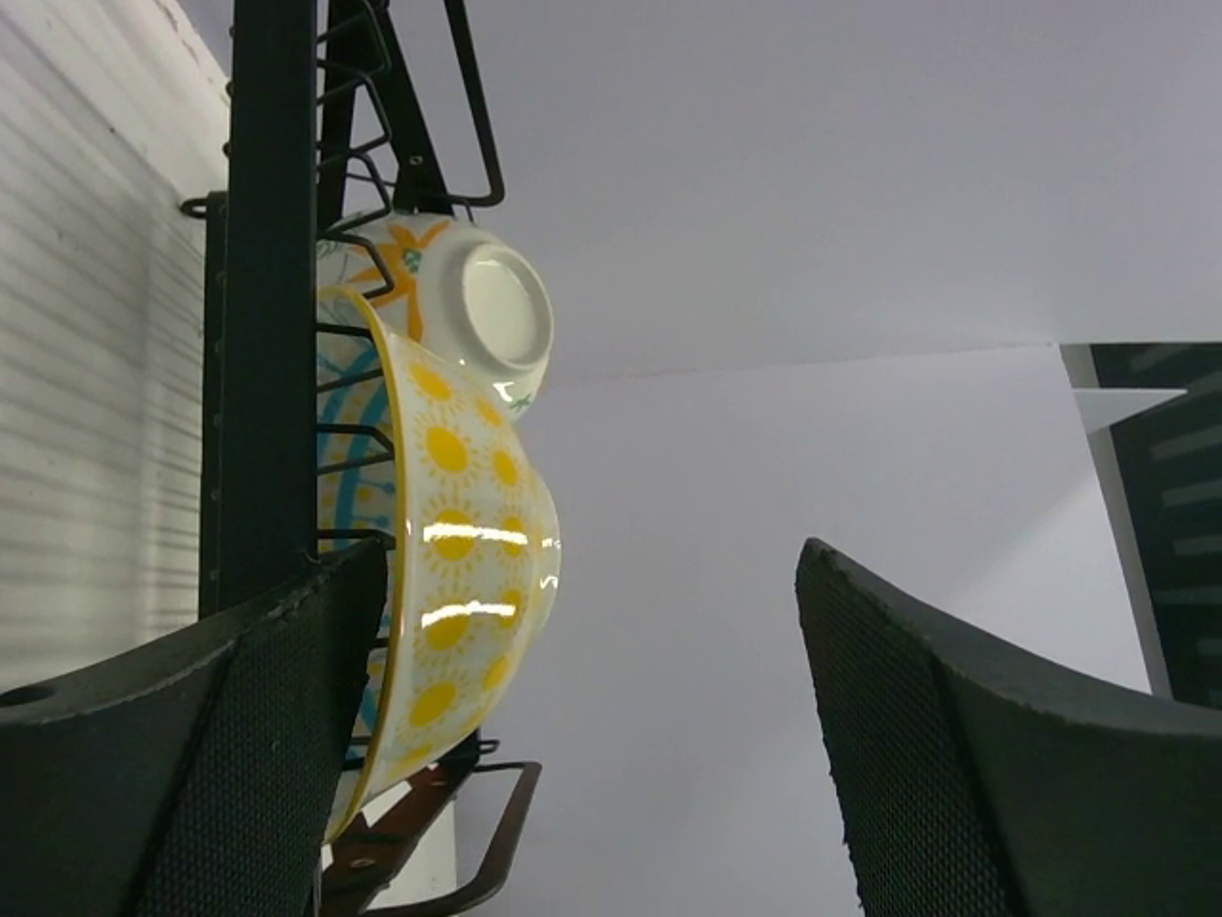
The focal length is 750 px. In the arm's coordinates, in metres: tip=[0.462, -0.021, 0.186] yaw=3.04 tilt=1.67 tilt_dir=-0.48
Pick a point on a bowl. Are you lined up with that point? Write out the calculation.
Bowl: at (426, 469)
Going straight down, the gripper lands at: (505, 595)
Offset right in the image ≈ -0.020 m
Offset up in the image ≈ -0.021 m, ignoring height (the point only appears above the landing spot because of the viewpoint)
Image right, in the arm's axes = (cos(yaw), sin(yaw)) = (cos(3.04), sin(3.04)) = (-0.995, 0.101)
Image up, in the arm's axes = (-sin(yaw), cos(yaw)) = (-0.101, -0.995)
Move = offset right · image right + offset up · image up = -0.020 · (-0.995, 0.101) + (-0.021) · (-0.101, -0.995) = (0.022, 0.019) m
New position = tip + move = (0.462, -0.021) + (0.022, 0.019) = (0.484, -0.002) m
Distance to move = √(0.022² + 0.019²) = 0.029 m
Lined up (within 0.02 m)? 0.029 ≥ 0.02, so no
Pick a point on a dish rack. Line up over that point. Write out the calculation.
Dish rack: at (294, 157)
Going straight down, the gripper lands at: (505, 595)
Offset right in the image ≈ -0.097 m
Offset up in the image ≈ -0.018 m, ignoring height (the point only appears above the landing spot because of the viewpoint)
Image right, in the arm's axes = (cos(yaw), sin(yaw)) = (cos(3.04), sin(3.04)) = (-0.995, 0.101)
Image up, in the arm's axes = (-sin(yaw), cos(yaw)) = (-0.101, -0.995)
Move = offset right · image right + offset up · image up = -0.097 · (-0.995, 0.101) + (-0.018) · (-0.101, -0.995) = (0.098, 0.008) m
New position = tip + move = (0.462, -0.021) + (0.098, 0.008) = (0.560, -0.013) m
Distance to move = √(0.098² + 0.008²) = 0.098 m
Lined up before the move (within 0.02 m)? 0.098 ≥ 0.02, so no
